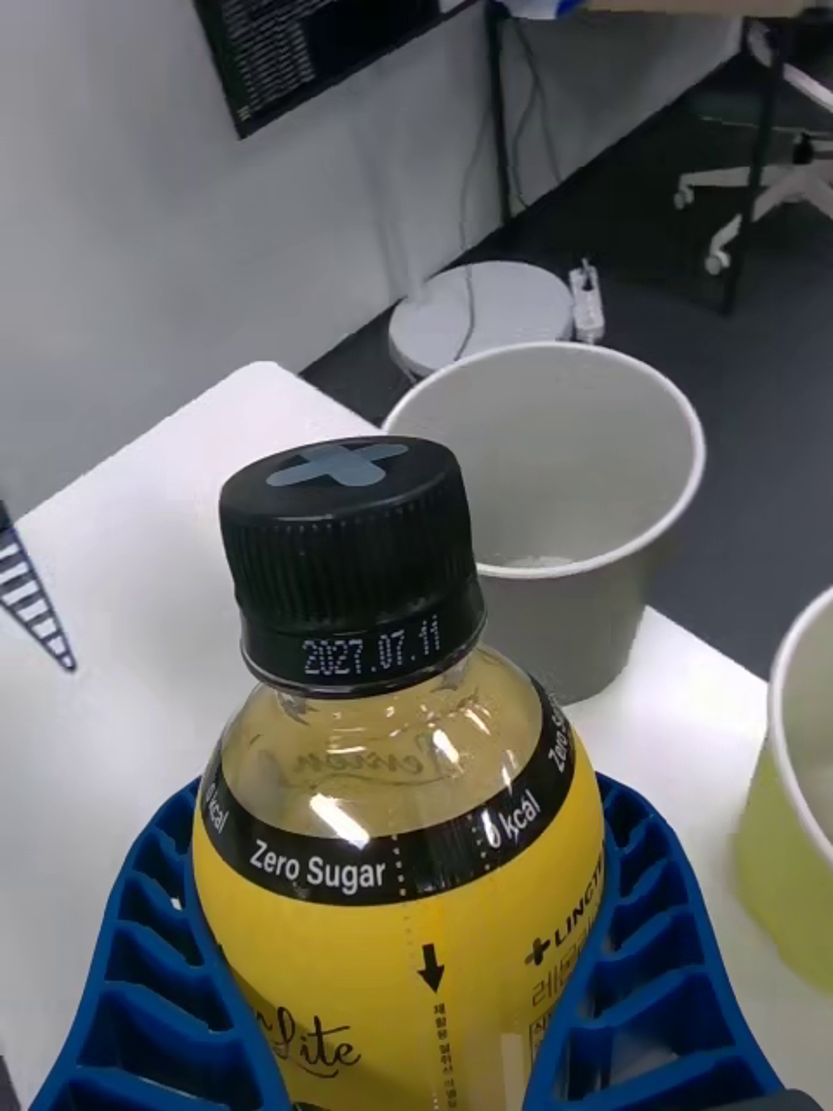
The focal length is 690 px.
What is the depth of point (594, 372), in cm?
48.8
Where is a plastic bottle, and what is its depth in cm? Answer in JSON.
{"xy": [391, 816], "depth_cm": 10.0}
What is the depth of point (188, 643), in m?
0.68
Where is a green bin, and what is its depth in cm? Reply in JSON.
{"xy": [788, 782], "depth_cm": 28.7}
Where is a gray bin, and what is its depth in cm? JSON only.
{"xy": [566, 495], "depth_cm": 59.5}
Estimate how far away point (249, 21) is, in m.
1.16
